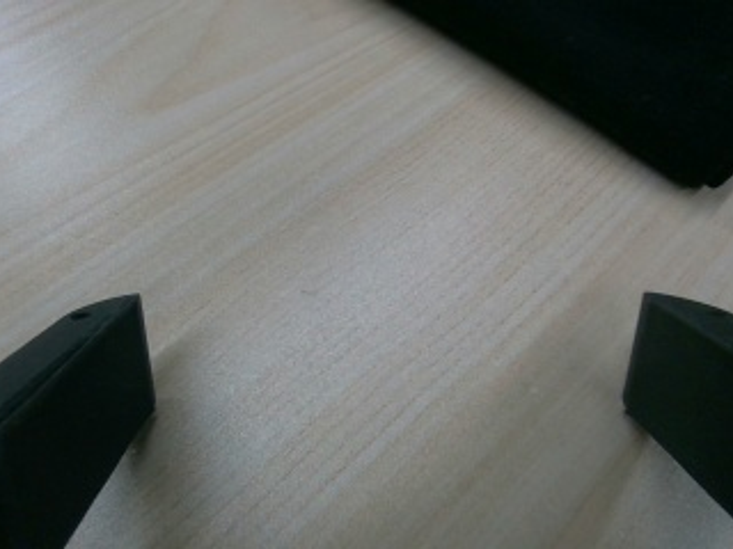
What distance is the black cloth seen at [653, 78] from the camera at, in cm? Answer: 14.2 centimetres
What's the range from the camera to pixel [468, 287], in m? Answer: 0.115 metres
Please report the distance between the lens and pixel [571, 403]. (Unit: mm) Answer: 104 millimetres
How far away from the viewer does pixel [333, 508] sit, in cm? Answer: 9.3 centimetres
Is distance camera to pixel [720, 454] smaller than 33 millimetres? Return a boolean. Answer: False
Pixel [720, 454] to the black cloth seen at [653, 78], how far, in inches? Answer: 4.4 inches
